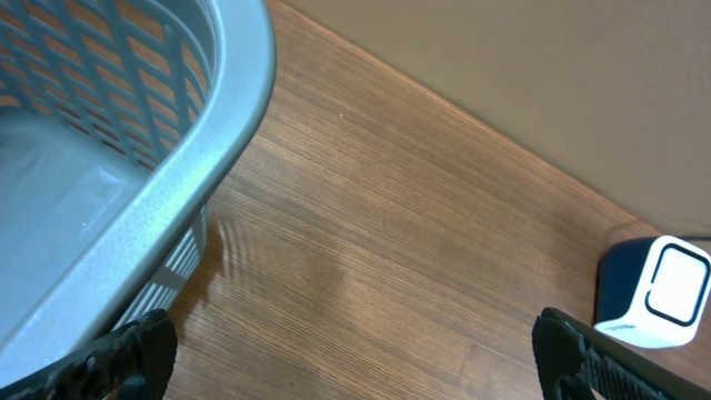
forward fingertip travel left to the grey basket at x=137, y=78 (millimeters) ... 149
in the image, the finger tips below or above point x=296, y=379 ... above
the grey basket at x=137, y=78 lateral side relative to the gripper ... left
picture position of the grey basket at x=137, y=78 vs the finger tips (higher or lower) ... higher
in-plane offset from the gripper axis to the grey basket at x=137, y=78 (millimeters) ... 129 to the left, 45 up
